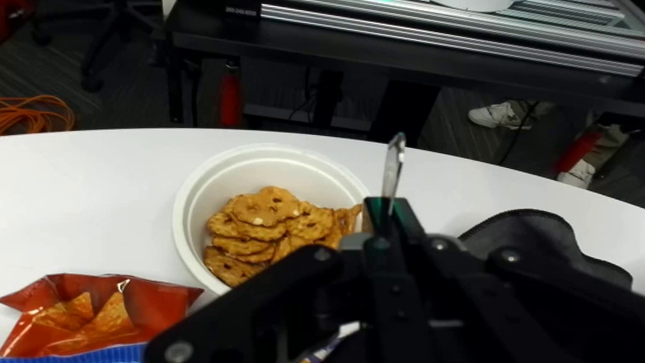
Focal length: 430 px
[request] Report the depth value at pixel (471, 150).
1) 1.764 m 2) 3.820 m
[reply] 1)
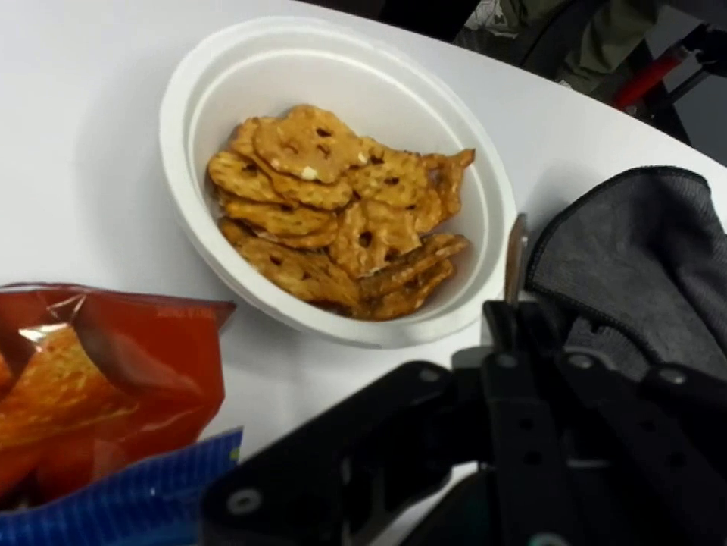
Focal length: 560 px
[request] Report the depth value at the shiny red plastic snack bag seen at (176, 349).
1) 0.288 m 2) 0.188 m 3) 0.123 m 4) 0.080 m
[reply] 2)
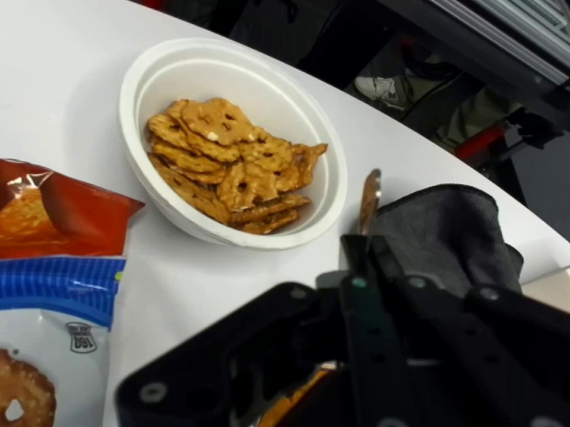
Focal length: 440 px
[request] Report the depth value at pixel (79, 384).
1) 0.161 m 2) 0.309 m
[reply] 1)
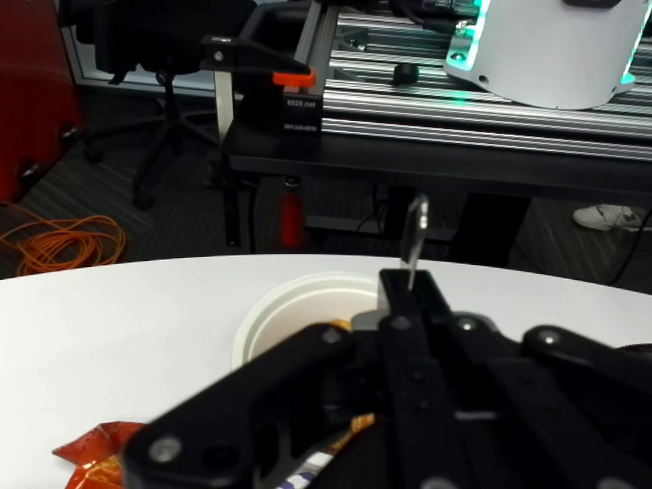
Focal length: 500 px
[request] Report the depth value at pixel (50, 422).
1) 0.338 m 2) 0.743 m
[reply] 1)
